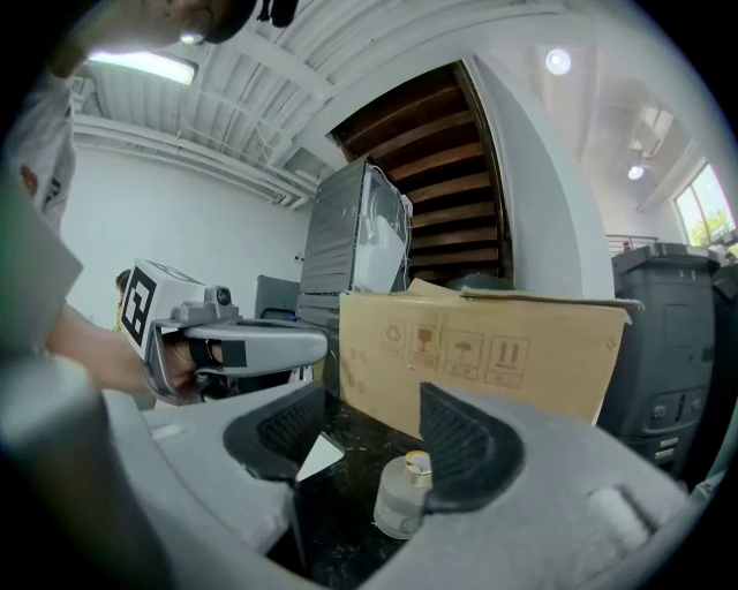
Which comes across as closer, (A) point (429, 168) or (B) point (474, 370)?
(B) point (474, 370)

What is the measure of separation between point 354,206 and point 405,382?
0.88m

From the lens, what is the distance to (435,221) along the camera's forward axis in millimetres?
1811

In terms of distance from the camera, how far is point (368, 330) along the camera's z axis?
1.145ft

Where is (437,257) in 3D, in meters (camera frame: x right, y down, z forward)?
(0.910, -0.484, 2.272)

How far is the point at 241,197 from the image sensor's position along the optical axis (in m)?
1.89

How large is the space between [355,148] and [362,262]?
1536 mm

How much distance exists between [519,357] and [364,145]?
2.10m

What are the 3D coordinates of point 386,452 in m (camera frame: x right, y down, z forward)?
(0.026, 0.268, 0.231)

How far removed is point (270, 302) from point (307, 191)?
1638 millimetres

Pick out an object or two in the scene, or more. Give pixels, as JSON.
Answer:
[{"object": "bottle", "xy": [404, 499]}]

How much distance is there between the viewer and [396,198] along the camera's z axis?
1126 millimetres

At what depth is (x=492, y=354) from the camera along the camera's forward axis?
199 mm

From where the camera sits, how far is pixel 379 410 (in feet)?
1.07

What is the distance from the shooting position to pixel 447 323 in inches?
9.52

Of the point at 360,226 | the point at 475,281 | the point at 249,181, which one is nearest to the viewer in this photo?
the point at 360,226

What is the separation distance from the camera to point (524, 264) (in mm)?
1138

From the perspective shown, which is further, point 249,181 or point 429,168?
point 249,181
